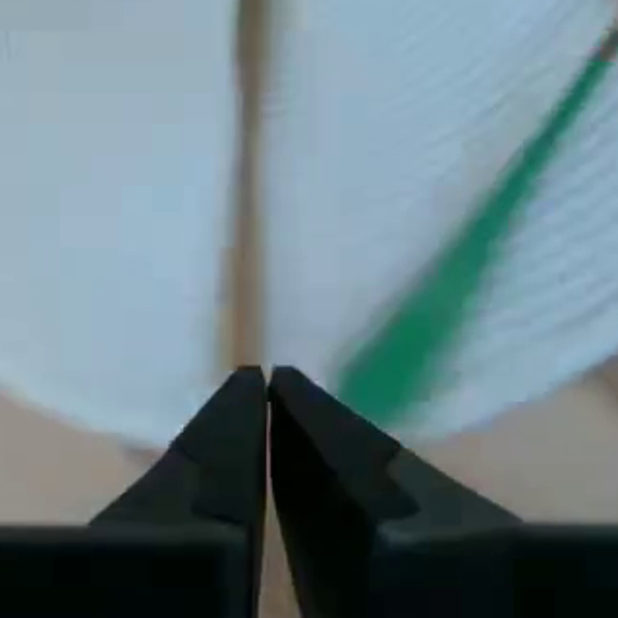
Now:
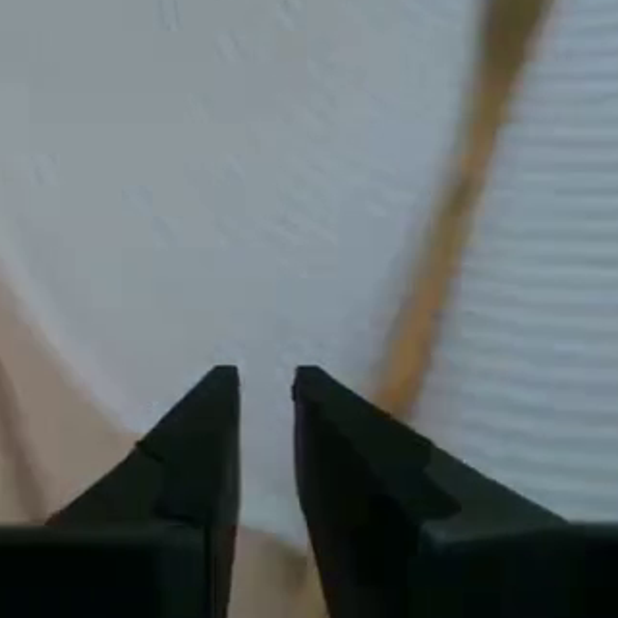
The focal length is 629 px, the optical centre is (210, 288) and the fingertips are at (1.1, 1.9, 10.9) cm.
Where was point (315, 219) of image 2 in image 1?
[142, 209]
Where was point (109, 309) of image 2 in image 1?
out of view
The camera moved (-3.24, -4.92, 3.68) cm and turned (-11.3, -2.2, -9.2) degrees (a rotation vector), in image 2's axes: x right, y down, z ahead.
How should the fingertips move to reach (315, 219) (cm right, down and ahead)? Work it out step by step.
In image 1: (142, 209)
Lens distortion: small
Without the rotation = (142, 209) rotated by (11.3, 2.2, 9.2) degrees = (188, 70)
Parallax in y = 70 - 219 = -149 px
Pixels from centre = 70 - 288 = -218 px
Depth = (focal length * move down - pixels from centre * move ahead) / parallax = (629 * (-4.92) - (-218) * 3.68) / (-149) = (-3094.68 - (-802.24)) / (-149) = -2292.44 / (-149) = 15.4 cm
Right of the camera = (x - centre x) * depth / focal length = (315 - 210) * 15.4 / 629 = 2.6 cm
Down from the camera = (y - centre y) * depth / focal length = (219 - 288) * 15.4 / 629 = -1.7 cm
From the fingertips = (right, down, depth) - fingertips = (2.6, -1.7, 15.4) - (1.1, 1.9, 10.9) = (1.5, -3.6, 4.5) cm
Between the fingers? no
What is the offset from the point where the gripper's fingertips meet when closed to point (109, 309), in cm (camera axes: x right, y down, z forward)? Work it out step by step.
In image 1: out of view, so can't triangulate
Depth by eye ≈ 16.5 cm
Right of the camera = (x - centre x) * depth / focal length = (109 - 210) * 16.5 / 629 = -2.6 cm
Down from the camera = (y - centre y) * depth / focal length = (309 - 288) * 16.5 / 629 = 0.6 cm
From the fingertips = (right, down, depth) - fingertips = (-2.6, 0.6, 16.5) - (1.1, 1.9, 10.9) = (-3.7, -1.3, 5.6) cm
Between the fingers? no
